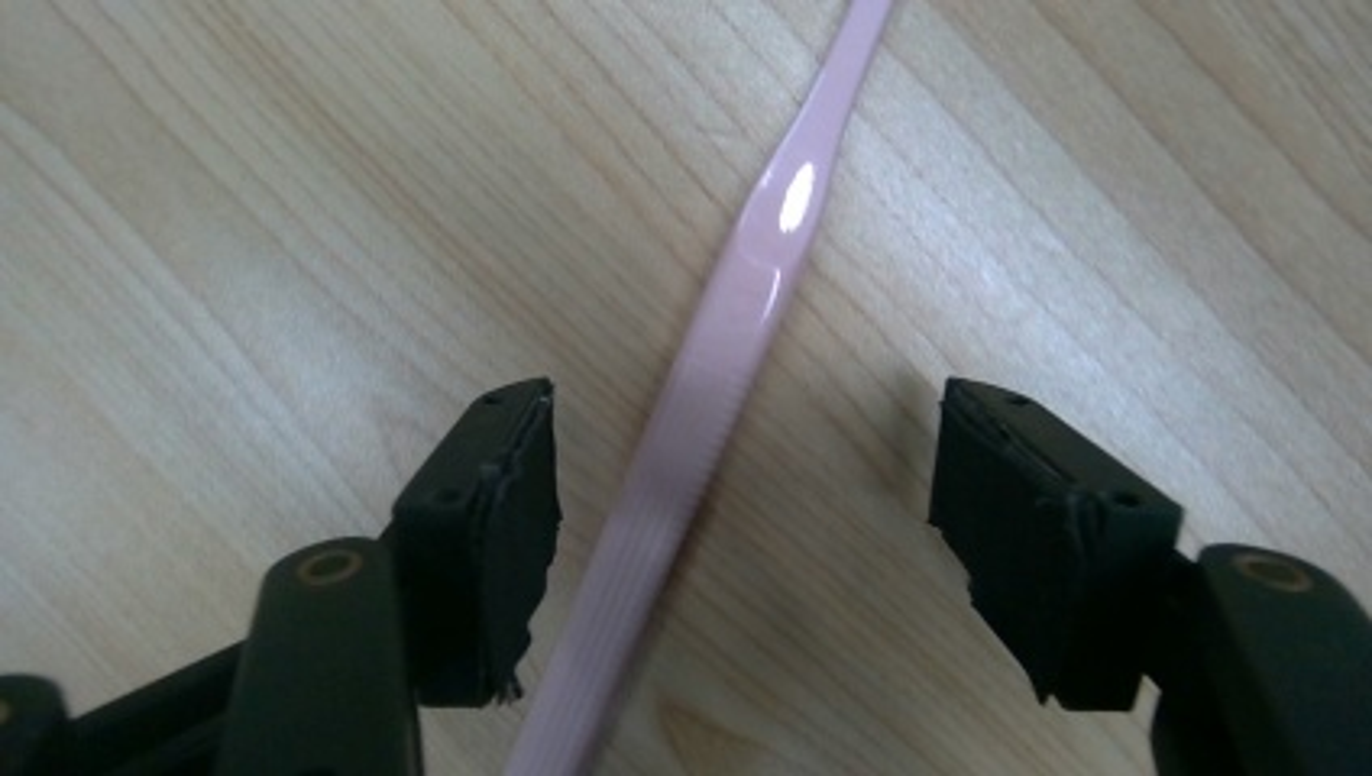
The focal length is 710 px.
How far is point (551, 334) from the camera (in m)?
0.12
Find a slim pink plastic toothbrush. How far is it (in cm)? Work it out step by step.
Pixel: (758, 266)
Edge pixels: (671, 376), (740, 405)
Apparent span = √((740 − 671)² + (405 − 376)²) = 75 px
Physical span ≈ 1.2 cm
Depth = focal length × physical span ÷ apparent span = 710 × 1.2 ÷ 75 = 11.4 cm
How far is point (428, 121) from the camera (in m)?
0.12
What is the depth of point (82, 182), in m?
0.12
